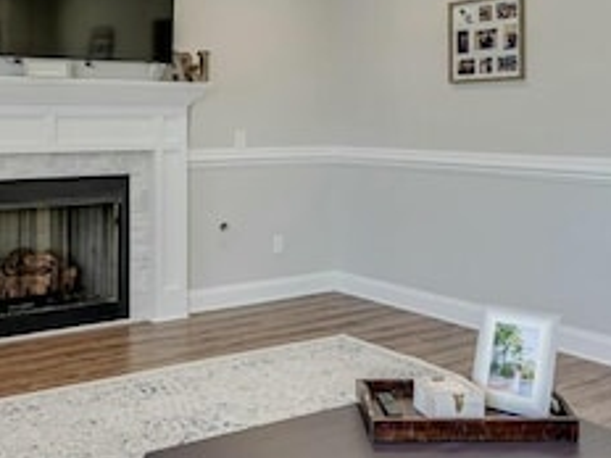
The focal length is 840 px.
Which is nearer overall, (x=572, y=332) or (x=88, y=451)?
(x=88, y=451)

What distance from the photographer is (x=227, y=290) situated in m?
5.40

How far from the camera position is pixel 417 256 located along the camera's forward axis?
206 inches

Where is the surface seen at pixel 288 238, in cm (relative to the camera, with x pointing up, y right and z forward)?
(-4, -12, 566)

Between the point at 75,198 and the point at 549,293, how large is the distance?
2.61 metres

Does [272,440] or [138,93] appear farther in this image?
[138,93]

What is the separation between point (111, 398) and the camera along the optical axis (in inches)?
145

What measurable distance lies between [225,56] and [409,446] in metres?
3.74

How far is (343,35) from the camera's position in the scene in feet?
18.4

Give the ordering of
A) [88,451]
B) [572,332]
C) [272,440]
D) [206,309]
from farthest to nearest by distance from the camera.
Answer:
[206,309]
[572,332]
[88,451]
[272,440]

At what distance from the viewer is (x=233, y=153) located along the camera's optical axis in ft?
17.5

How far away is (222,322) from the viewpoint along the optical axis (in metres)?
5.01

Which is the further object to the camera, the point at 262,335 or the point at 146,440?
the point at 262,335

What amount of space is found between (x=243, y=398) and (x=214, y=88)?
221 centimetres

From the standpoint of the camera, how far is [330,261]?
5.88 metres

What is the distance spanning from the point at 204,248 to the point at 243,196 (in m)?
0.43

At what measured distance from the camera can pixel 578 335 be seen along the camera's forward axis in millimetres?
4346

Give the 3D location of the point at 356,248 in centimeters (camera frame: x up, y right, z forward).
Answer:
(-11, 34, 570)

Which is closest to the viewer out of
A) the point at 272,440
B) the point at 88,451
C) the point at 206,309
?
the point at 272,440

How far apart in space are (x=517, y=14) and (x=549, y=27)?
0.21 m

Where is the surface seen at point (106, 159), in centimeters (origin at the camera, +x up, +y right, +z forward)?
(41, -114, 482)

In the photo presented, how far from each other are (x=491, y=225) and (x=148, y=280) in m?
2.00

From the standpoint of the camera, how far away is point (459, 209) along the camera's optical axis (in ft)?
16.1
